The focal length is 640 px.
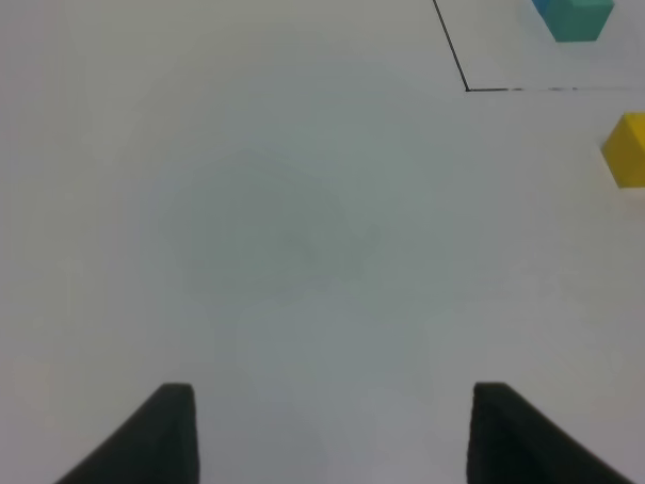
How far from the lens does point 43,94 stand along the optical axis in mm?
508

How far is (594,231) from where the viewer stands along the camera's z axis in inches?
17.97

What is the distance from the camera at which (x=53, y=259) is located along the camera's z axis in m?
0.412

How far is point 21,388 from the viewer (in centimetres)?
35.6

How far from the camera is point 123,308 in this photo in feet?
1.289

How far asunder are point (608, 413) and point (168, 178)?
320 mm

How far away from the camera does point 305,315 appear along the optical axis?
39.8 centimetres

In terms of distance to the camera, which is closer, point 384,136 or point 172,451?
point 172,451

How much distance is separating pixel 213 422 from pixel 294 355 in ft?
0.197

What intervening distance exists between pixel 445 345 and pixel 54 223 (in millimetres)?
265

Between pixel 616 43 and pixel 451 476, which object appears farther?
pixel 616 43

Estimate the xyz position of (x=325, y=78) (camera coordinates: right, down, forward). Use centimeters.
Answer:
(0.3, -13.7, 54.3)

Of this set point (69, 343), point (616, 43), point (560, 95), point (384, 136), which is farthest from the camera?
point (616, 43)

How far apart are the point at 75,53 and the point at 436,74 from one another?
30.3 cm

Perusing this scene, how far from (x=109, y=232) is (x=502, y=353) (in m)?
0.262

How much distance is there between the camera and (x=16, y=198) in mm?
441

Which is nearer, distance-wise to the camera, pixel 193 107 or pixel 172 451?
pixel 172 451

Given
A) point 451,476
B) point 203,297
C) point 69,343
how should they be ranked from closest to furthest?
point 451,476 → point 69,343 → point 203,297

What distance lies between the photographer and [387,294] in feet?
1.352

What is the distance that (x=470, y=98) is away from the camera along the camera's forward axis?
53.8 centimetres

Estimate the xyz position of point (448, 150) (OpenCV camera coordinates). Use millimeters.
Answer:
(97, -70, 498)

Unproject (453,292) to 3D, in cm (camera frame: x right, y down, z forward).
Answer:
(8.4, 3.3, 41.6)

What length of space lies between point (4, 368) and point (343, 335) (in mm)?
192
